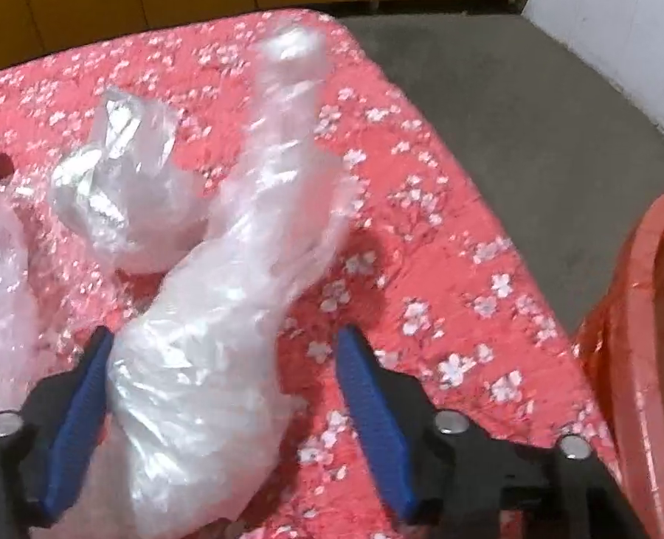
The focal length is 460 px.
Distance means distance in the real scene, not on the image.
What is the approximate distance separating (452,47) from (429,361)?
4.871 ft

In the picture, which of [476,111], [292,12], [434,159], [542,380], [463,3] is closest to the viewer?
[542,380]

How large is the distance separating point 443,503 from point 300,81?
99 millimetres

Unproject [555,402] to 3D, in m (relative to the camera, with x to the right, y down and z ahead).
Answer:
(0.078, 0.045, 0.137)

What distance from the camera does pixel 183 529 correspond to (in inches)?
3.48

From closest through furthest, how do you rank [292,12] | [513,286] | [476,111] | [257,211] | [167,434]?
[167,434] → [257,211] → [513,286] → [292,12] → [476,111]

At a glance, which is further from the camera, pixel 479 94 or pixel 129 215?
pixel 479 94

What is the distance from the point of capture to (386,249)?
6.81 inches

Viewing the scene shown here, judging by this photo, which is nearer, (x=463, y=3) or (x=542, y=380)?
(x=542, y=380)

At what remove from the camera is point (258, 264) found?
0.107m

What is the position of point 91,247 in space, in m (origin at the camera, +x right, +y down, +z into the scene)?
(-0.075, -0.006, 0.129)

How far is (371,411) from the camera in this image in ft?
0.300

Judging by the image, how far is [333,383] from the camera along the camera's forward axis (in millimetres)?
140

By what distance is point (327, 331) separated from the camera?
0.495 feet

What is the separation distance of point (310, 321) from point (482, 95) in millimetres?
1231

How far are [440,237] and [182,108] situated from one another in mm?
155

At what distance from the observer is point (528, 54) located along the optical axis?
137.5 centimetres

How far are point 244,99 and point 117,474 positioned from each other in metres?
0.205

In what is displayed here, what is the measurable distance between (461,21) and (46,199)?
67.81 inches

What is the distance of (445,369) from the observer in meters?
0.144

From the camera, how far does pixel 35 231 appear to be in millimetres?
171

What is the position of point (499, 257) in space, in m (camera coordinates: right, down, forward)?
(0.068, -0.003, 0.174)

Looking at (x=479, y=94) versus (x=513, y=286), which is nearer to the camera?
(x=513, y=286)
